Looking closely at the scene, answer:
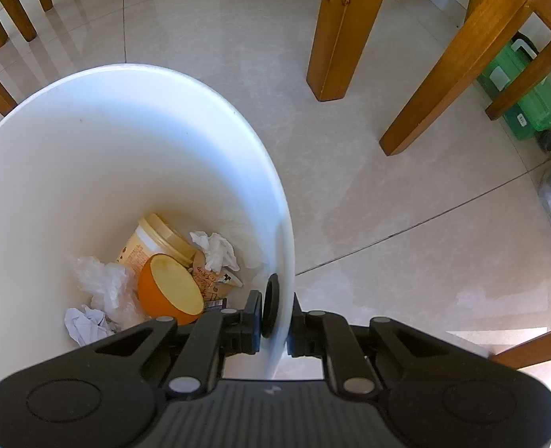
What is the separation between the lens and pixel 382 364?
6.8cm

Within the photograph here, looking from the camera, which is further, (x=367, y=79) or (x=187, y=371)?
(x=367, y=79)

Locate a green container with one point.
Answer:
[540, 105]

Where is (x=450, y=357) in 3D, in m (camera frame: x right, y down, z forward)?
(0.045, 0.034, 0.061)

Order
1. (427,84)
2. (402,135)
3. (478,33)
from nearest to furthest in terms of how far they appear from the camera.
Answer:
(478,33), (427,84), (402,135)

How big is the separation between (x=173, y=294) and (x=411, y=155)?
0.42m

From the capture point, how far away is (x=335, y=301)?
35.8cm

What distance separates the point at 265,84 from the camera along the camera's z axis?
450mm

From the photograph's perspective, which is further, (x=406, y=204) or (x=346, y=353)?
(x=406, y=204)

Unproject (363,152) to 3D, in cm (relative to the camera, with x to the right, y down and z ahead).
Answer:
(13.6, -11.2, 43.6)

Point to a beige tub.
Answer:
[156, 243]

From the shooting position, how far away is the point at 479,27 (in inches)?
7.36

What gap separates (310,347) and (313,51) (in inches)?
16.88

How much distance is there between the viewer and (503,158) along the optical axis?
508 mm

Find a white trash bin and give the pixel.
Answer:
(85,126)

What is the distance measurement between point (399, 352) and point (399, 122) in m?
0.39

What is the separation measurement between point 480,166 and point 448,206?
0.521 ft

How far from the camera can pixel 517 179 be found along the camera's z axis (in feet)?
1.64

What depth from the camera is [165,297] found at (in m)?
0.25

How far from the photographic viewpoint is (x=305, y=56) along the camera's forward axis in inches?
19.35

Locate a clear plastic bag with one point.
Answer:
(104, 280)
